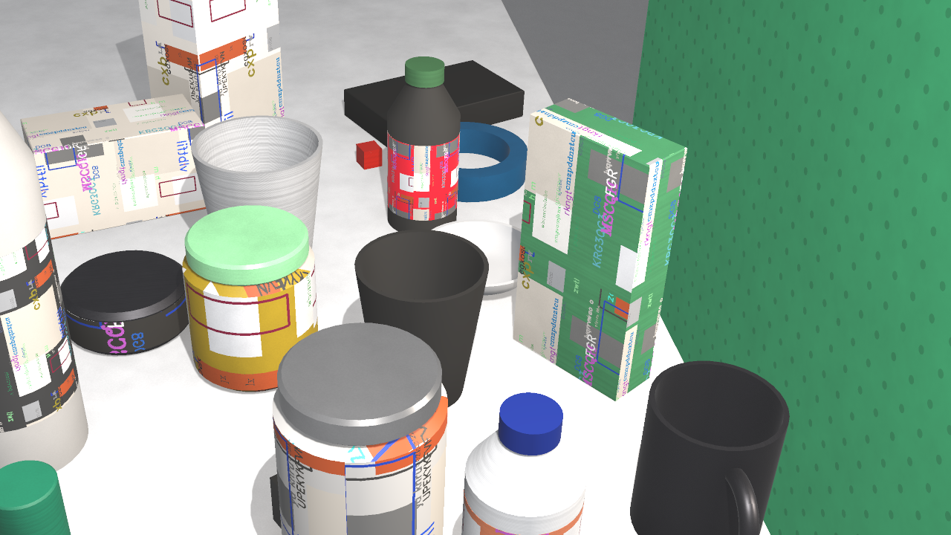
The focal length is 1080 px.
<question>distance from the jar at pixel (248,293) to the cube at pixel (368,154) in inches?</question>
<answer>Roughly 13 inches</answer>
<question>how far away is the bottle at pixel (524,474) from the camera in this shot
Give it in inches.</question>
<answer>Roughly 20 inches</answer>
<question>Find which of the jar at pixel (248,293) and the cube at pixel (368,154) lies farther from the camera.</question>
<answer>The cube</answer>
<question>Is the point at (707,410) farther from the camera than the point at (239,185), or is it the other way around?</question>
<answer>The point at (239,185)</answer>
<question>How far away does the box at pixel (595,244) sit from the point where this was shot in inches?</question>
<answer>Roughly 26 inches</answer>
